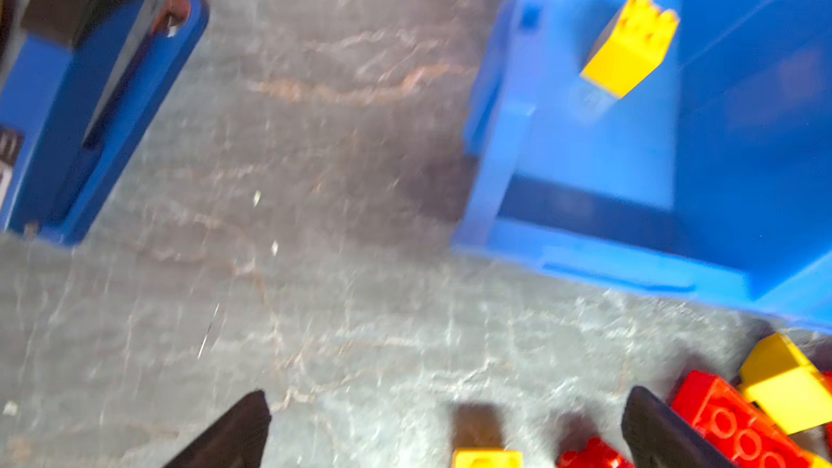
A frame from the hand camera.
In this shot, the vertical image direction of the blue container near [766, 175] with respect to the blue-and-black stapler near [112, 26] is down.
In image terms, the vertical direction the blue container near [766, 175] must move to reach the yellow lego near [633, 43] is up.
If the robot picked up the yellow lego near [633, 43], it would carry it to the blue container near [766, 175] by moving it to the right in the frame.
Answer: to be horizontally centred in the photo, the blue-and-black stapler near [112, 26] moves right.
